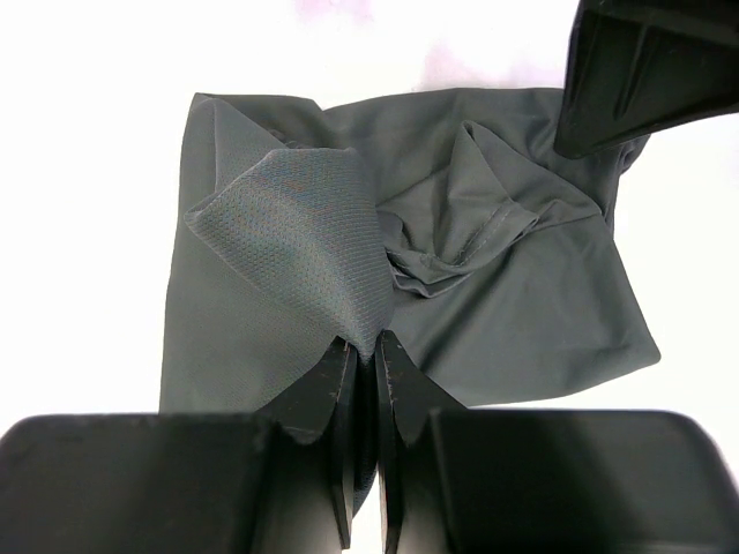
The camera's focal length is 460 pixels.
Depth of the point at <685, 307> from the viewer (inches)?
It's about 11.5 inches away.

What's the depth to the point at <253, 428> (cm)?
The depth is 3.9 centimeters.

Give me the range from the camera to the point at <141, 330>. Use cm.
That's 24.4 centimeters.

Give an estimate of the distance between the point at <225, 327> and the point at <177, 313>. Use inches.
Somewhere around 1.1 inches.

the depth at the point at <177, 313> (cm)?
Roughly 23.4 centimeters.

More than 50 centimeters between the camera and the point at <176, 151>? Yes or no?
no

